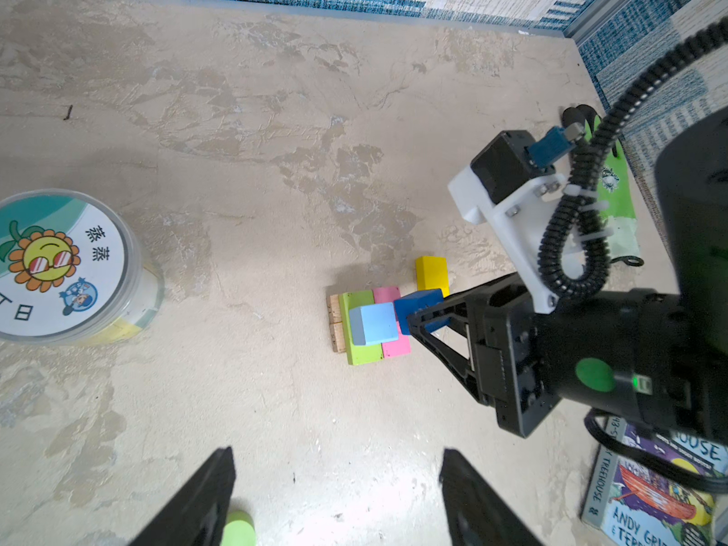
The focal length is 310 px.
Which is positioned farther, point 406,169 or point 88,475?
point 406,169

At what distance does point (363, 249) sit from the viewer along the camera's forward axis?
12.96 inches

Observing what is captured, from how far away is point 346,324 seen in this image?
0.28m

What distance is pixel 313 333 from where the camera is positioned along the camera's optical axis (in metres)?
0.29

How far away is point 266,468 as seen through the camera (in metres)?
0.25

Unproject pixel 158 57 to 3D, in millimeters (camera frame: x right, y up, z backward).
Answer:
(-209, 205, -287)

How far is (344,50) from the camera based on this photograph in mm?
380

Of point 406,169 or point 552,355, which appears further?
point 406,169

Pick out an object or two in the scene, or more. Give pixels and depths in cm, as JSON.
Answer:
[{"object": "tin", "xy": [46, 264], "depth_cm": 15.4}]

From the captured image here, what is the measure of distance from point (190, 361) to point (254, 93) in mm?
264

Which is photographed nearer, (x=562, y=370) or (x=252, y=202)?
(x=562, y=370)

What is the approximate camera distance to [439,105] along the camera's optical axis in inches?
16.58

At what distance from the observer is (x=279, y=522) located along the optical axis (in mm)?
248

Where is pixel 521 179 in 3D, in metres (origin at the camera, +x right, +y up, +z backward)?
(0.083, 0.047, -0.169)

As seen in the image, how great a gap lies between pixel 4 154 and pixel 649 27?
88.4 centimetres

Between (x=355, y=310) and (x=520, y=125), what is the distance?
1.320 ft

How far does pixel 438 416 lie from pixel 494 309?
0.19 metres

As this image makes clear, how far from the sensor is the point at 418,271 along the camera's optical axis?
1.137 feet
